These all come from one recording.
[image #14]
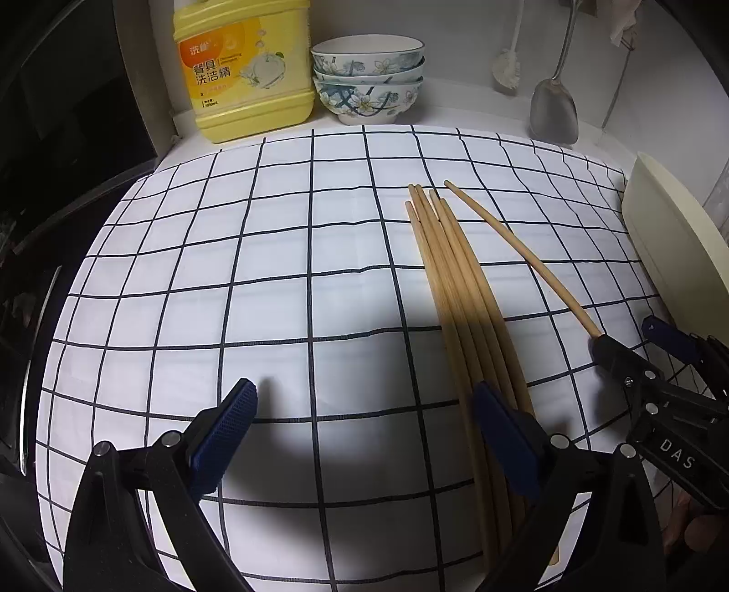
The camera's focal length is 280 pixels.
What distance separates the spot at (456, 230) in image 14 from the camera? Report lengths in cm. Roughly 17.1 cm
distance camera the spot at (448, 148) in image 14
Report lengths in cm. Roughly 22.0 cm
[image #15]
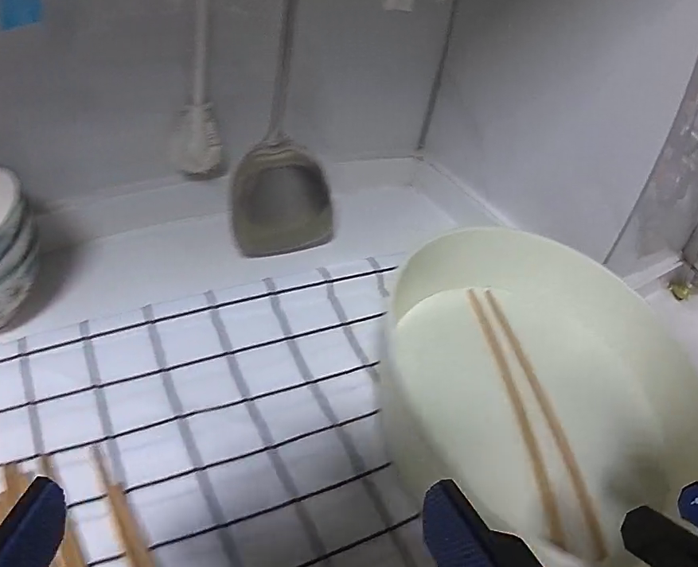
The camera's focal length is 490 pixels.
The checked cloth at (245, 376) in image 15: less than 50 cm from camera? Yes
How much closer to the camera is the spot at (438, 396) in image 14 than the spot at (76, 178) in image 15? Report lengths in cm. 24.9 cm
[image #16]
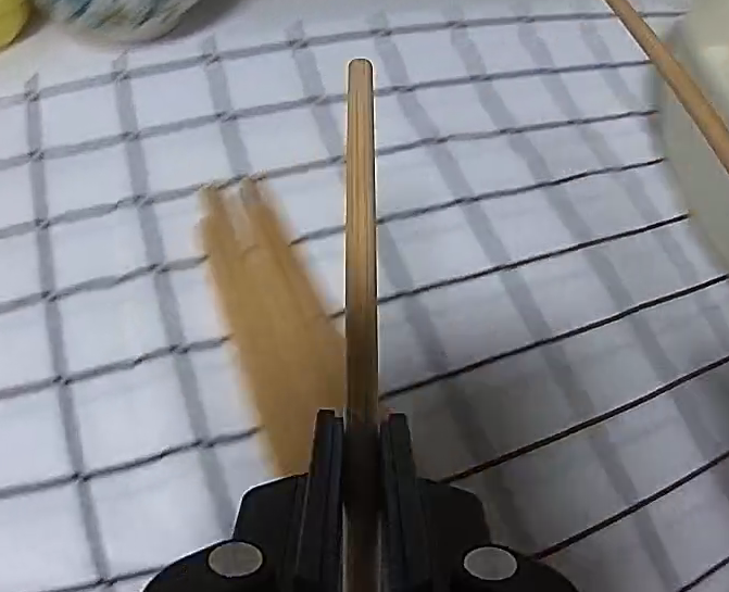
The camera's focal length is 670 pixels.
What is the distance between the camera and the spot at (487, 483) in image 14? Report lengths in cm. Roughly 9.6 cm
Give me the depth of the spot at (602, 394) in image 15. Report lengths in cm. Roughly 36.5 cm
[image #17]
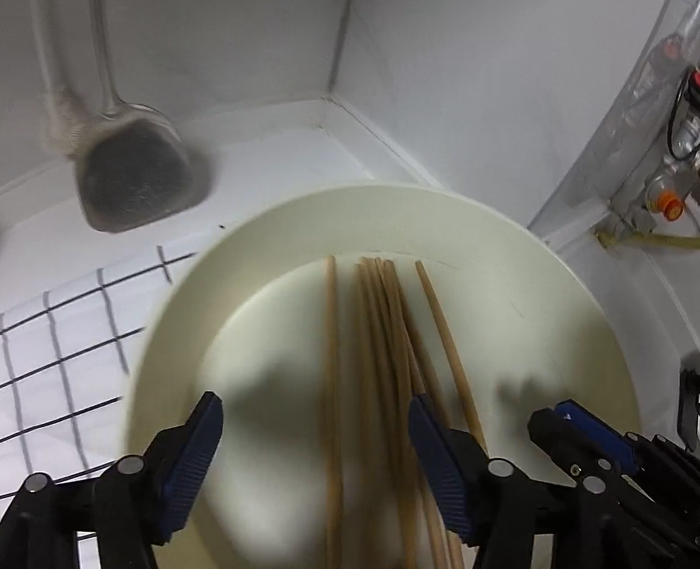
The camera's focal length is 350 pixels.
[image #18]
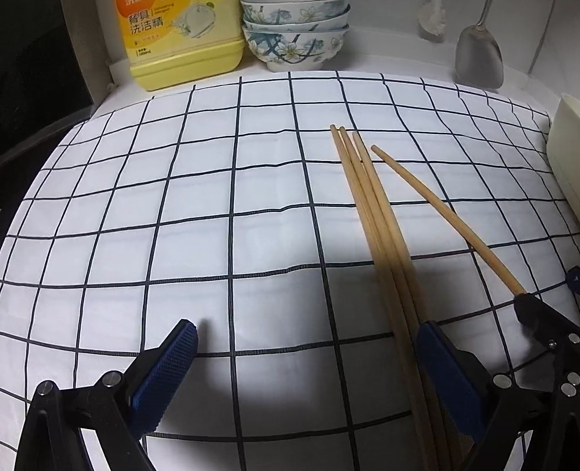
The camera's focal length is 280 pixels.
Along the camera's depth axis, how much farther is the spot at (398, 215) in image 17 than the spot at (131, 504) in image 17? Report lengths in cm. Roughly 17.2 cm
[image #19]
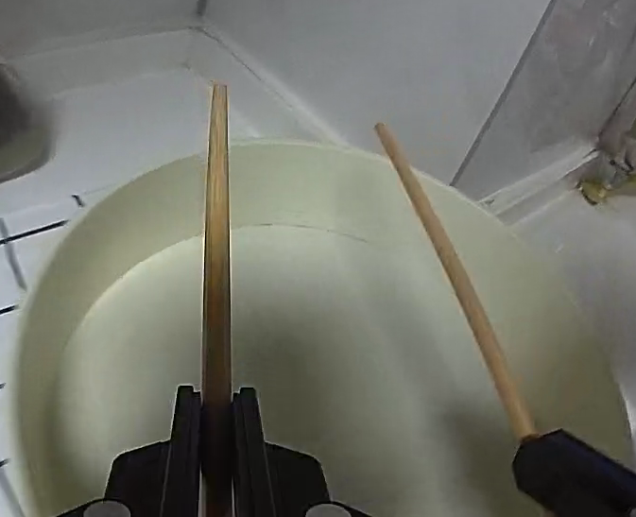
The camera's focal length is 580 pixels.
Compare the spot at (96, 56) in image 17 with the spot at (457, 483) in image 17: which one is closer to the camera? The spot at (457, 483) in image 17
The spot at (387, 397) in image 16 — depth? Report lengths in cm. Roughly 24.6 cm
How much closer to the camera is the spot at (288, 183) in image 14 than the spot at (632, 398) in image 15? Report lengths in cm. 17.4 cm
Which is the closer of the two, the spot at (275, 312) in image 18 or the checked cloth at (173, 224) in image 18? The spot at (275, 312) in image 18
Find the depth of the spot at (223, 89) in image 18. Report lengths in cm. Roughly 22.6 cm
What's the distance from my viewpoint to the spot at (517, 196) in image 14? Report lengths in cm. Roughly 20.0 cm
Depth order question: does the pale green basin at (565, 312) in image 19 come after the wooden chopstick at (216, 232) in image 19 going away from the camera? Yes
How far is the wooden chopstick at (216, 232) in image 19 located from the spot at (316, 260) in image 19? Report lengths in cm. Roughly 18.4 cm
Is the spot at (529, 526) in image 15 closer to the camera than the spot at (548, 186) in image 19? Yes
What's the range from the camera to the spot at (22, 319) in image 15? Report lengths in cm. Roughly 31.6 cm
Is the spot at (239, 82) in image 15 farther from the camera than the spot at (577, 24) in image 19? Yes
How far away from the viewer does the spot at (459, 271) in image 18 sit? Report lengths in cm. Roughly 13.2 cm
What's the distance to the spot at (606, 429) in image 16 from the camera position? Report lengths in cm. Roughly 24.9 cm
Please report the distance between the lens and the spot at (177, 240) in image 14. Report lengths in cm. Roughly 16.8 cm
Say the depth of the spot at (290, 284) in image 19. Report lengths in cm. Roughly 31.6 cm
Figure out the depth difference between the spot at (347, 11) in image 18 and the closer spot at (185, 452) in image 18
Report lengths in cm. Roughly 12.4 cm
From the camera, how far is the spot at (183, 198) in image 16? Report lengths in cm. Roughly 28.3 cm
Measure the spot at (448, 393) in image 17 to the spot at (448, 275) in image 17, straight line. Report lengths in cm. Roughly 8.9 cm
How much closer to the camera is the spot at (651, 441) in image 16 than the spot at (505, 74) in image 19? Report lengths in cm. 4.3 cm
